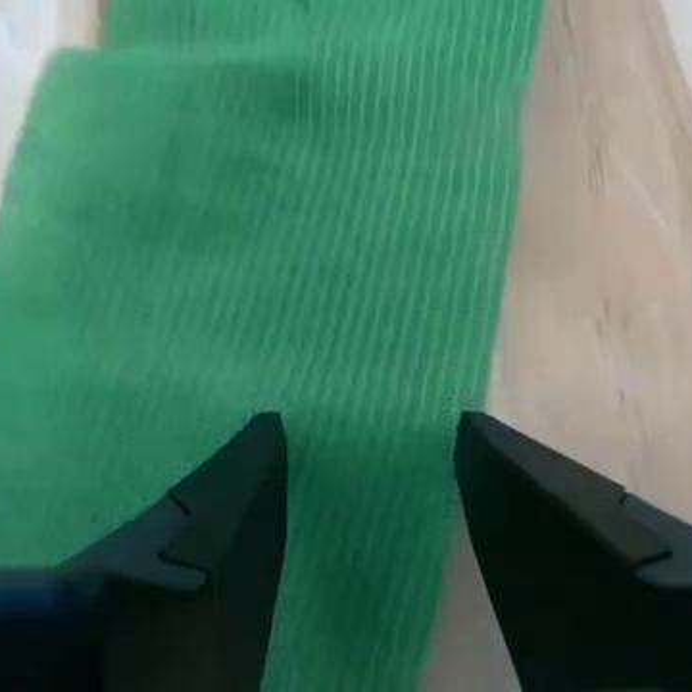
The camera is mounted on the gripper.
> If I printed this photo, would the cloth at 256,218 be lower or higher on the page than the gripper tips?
higher
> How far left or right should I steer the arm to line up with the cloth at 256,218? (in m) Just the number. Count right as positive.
-0.023
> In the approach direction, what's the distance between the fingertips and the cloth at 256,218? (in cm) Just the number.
3.2
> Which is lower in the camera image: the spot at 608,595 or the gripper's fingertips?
the spot at 608,595
